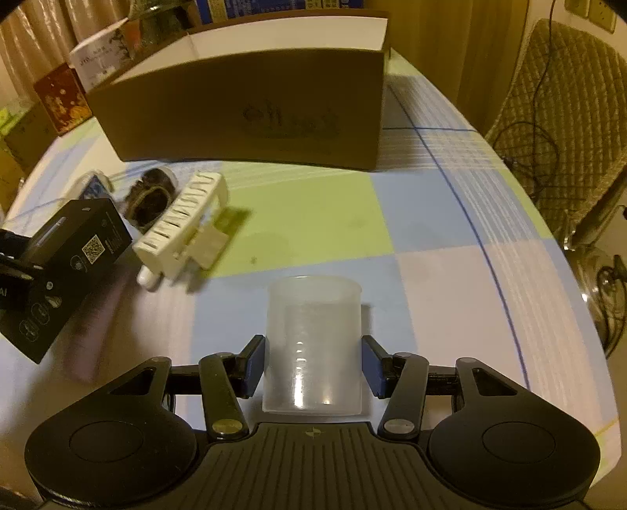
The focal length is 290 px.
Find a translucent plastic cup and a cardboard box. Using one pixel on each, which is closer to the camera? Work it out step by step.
Translucent plastic cup: pixel (312, 374), depth ≈ 12.2 cm
Cardboard box: pixel (290, 85), depth ≈ 19.9 cm
Depths: 12.2 < 19.9
Closer to the camera: translucent plastic cup
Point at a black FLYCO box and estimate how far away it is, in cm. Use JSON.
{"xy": [79, 245], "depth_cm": 15.3}
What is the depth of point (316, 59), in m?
0.174
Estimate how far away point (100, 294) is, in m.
0.205
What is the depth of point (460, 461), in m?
0.043
